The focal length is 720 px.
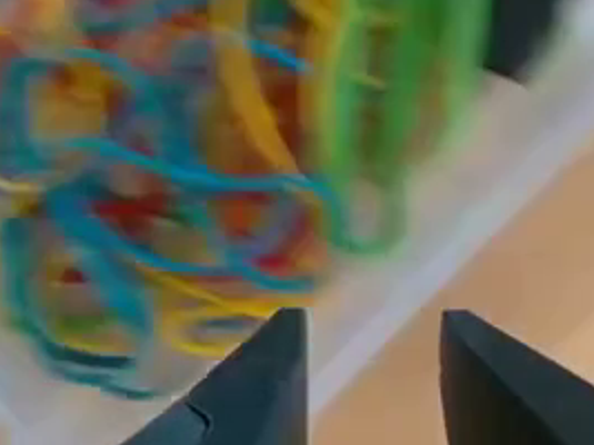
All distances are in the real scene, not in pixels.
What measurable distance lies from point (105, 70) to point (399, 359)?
0.108 metres

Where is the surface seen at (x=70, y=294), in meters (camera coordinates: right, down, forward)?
(-0.056, 0.018, 0.177)

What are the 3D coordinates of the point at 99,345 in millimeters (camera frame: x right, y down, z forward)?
(-50, 31, 181)

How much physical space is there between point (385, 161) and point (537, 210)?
0.189 ft

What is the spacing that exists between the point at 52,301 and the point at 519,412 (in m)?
0.133

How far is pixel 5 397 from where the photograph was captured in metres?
0.191

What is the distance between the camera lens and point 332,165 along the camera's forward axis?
0.159 meters

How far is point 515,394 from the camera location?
0.251 ft

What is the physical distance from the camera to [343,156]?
0.530ft

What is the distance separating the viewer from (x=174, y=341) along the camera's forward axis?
0.182 meters

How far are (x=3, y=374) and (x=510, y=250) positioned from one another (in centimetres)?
14.2

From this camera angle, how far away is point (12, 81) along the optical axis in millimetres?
176

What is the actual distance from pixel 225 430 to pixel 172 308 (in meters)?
0.112

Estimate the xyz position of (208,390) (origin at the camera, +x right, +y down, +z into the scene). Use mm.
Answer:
(-10, 18, 77)

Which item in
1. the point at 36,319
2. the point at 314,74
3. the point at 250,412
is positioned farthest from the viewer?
the point at 36,319

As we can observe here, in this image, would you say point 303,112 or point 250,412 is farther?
point 303,112

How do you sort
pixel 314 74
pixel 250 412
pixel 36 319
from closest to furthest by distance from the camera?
pixel 250 412, pixel 314 74, pixel 36 319

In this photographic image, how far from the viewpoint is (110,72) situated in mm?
162

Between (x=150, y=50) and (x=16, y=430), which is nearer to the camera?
(x=150, y=50)

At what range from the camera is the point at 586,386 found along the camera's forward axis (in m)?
0.079

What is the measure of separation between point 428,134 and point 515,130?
43 millimetres

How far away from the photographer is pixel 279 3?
0.160 m

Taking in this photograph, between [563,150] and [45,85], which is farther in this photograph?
[563,150]
